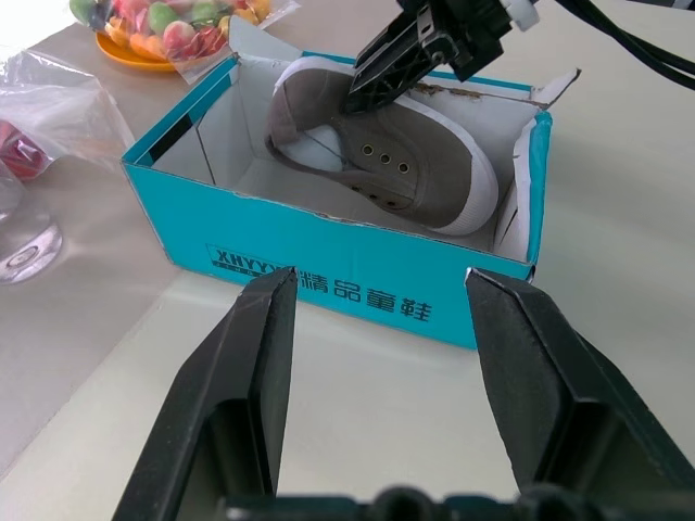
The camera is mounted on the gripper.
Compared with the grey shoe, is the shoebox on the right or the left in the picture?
left
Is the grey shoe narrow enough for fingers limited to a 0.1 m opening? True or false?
true
